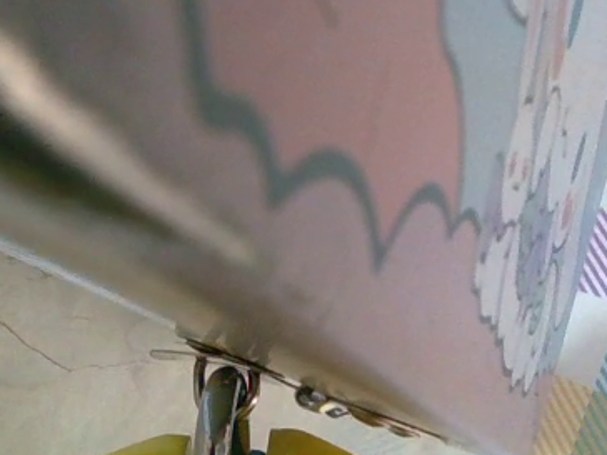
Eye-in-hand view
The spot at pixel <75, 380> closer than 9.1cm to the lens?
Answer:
Nope
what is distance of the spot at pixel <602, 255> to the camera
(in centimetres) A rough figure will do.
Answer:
70cm
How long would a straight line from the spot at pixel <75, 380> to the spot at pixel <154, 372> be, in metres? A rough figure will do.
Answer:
0.03m
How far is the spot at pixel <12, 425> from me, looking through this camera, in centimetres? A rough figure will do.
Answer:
13cm
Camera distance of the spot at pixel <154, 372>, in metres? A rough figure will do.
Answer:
0.17m
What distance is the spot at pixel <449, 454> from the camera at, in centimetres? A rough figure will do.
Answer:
56cm
